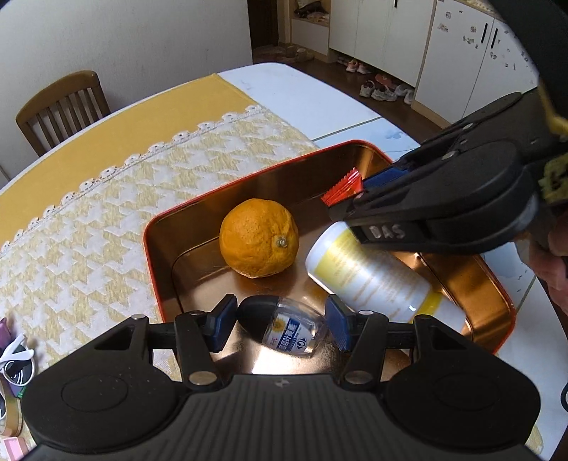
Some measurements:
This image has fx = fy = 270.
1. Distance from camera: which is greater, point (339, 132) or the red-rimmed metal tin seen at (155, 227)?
Point (339, 132) is further.
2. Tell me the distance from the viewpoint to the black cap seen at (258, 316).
0.139m.
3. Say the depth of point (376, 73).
Point (376, 73) sits about 1.914m away.
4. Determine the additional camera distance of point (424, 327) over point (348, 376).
Depth difference is 0.021m.
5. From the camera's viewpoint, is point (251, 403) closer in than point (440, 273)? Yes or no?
yes
